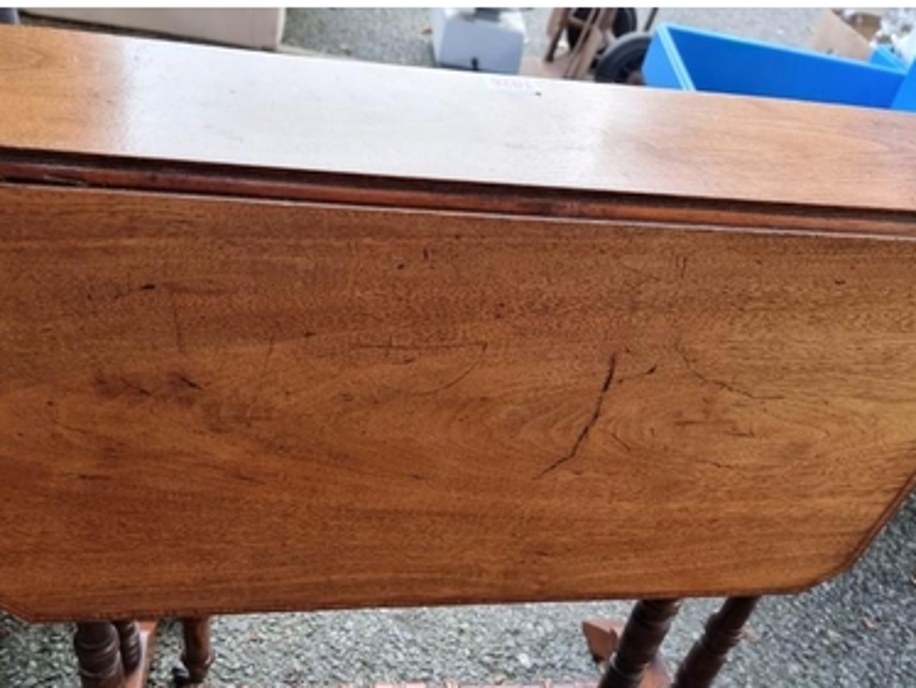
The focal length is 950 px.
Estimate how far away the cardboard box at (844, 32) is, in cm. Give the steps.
Edges: (813, 32), (871, 42)
Real size ≈ 17.9 cm
Size in the image = √((871 - 813)² + (42 - 32)²) = 59 px
Distance = focal length · real size / size in the image = 950 · 17.9 / 59 = 288.2 cm
